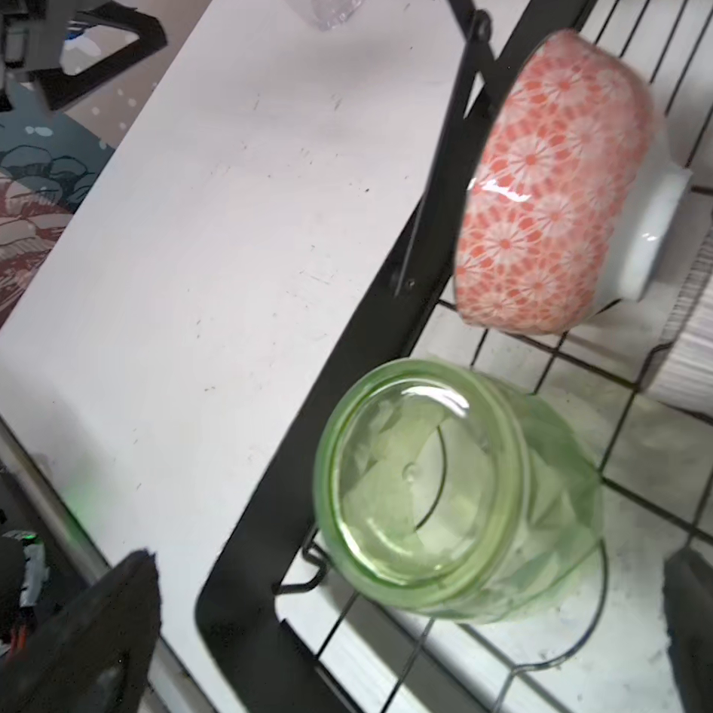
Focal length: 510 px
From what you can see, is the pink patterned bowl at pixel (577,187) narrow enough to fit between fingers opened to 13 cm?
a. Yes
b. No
a. Yes
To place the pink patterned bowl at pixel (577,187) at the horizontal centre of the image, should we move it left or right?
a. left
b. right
a. left
